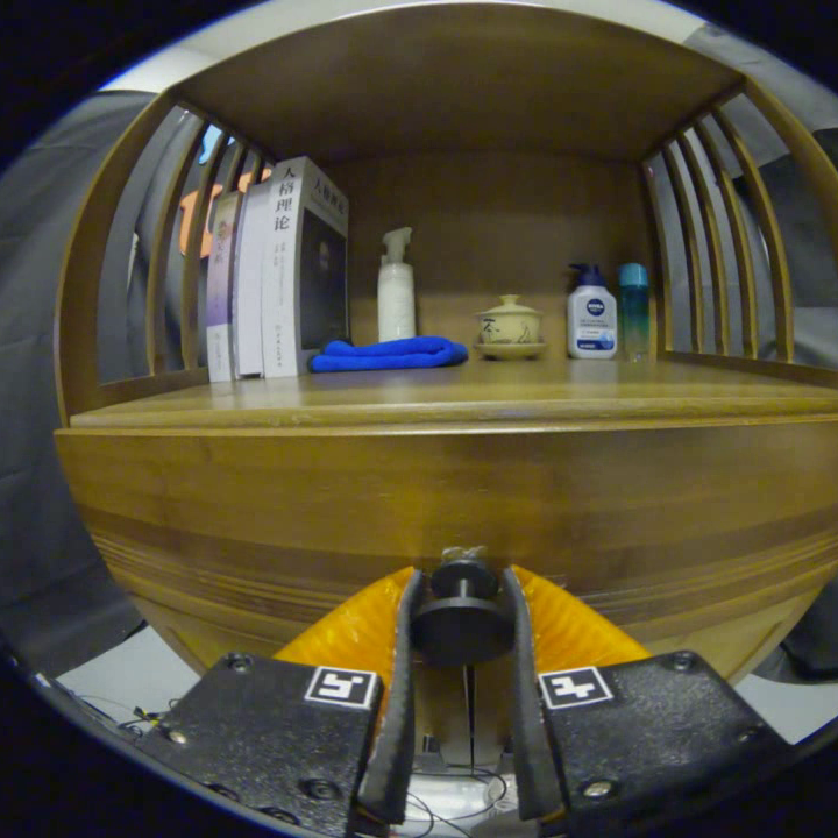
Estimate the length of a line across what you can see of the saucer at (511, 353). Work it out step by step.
Physical size: about 6.7 cm
Opposite edges: (480, 351), (541, 350)
Size in the image = sqrt((541 - 480)^2 + (351 - 350)^2) = 61 px
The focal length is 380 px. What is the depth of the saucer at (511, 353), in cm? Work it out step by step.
Depth = focal length * physical size / size in the image = 380 * 6.7 / 61 = 41.7 cm
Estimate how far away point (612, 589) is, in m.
0.140
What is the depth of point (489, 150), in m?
0.392
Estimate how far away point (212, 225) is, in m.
0.263
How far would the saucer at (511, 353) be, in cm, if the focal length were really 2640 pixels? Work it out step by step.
Depth = focal length * physical size / size in the image = 2640 * 6.7 / 61 = 290.0 cm
